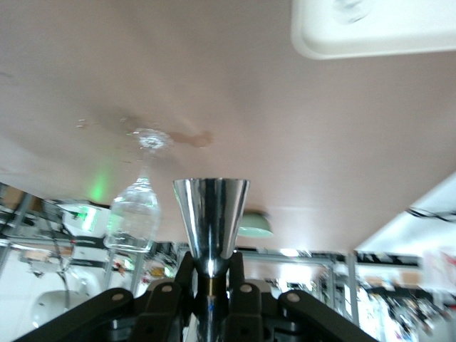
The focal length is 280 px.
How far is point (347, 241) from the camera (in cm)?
115.4
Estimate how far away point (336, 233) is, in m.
1.037
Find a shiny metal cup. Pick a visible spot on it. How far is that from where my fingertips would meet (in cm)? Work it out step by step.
Where the fingertips would meet: pixel (212, 278), depth: about 16.4 cm
Shiny metal cup: pixel (211, 202), depth: about 13.2 cm
Forward = object depth - fingertip depth = 13.2 - 16.4 = -3.2 cm
Right of the fingertips: about 0.1 cm
Down from the fingertips: about -4.9 cm
Total distance = sqrt(forward^2 + right^2 + down^2) = sqrt((-3.2)^2 + 0.1^2 + (-4.9)^2) = 5.9 cm
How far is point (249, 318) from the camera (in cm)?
9.2
